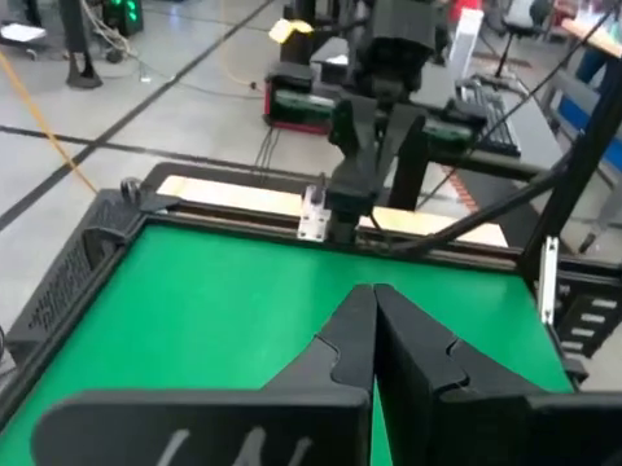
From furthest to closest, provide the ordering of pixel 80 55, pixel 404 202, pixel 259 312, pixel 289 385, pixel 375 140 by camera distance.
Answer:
1. pixel 80 55
2. pixel 404 202
3. pixel 259 312
4. pixel 375 140
5. pixel 289 385

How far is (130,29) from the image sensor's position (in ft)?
15.698

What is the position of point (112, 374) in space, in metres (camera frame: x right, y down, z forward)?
(-0.254, 0.182, 0.548)

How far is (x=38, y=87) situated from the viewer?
351.1 centimetres

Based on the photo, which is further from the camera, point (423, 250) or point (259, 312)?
point (423, 250)

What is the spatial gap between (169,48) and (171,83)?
41.48 inches

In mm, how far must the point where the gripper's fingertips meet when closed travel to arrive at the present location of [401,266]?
681

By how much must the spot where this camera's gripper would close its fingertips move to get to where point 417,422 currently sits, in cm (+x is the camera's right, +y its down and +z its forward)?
(0.2, 1.2, -3.9)

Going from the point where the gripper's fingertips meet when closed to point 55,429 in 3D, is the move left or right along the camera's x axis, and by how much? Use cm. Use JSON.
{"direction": "left", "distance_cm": 3.9}

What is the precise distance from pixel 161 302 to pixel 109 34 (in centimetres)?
477.9

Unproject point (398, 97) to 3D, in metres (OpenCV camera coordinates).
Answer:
(0.071, -0.110, 0.337)

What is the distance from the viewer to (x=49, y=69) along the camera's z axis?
151.93 inches

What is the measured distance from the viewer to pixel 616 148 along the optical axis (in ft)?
7.258

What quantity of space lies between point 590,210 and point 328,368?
9.338ft

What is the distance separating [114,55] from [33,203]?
2623 mm

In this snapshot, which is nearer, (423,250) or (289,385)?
(289,385)

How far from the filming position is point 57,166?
2610mm

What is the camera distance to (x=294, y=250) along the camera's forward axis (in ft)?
2.555

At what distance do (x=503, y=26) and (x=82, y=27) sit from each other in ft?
12.496

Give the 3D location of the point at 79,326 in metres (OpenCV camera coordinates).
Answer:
(-0.324, 0.132, 0.604)

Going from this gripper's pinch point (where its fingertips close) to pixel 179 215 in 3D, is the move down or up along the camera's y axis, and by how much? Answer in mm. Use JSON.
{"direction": "up", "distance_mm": 53}

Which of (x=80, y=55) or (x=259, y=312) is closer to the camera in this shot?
(x=259, y=312)

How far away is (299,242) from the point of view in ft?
2.594

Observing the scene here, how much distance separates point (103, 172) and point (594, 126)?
2643mm

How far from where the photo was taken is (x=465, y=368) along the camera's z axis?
62mm

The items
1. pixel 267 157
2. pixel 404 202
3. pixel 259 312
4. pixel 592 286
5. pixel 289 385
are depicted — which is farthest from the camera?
pixel 267 157

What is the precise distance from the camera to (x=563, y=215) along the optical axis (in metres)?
0.700
